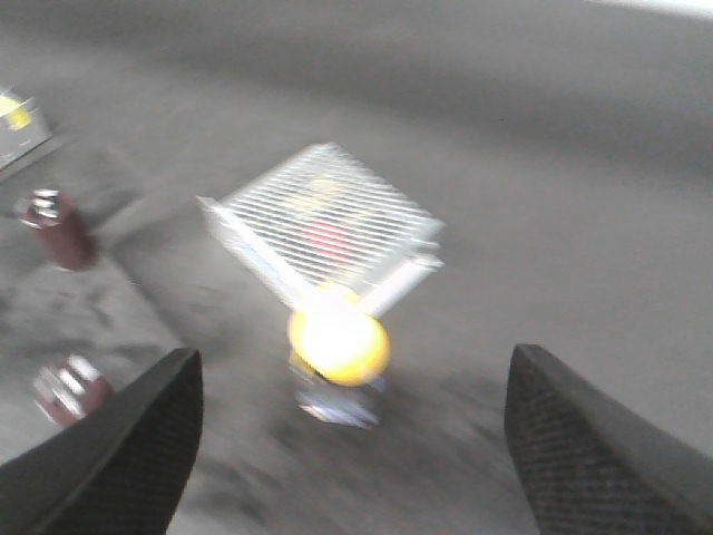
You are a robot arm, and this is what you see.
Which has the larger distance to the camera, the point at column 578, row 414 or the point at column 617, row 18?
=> When the point at column 578, row 414 and the point at column 617, row 18 are compared by camera distance, the farther is the point at column 617, row 18.
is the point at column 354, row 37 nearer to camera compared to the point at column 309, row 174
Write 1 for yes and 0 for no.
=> 0
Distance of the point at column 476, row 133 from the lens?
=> The depth of the point at column 476, row 133 is 47.0 cm.
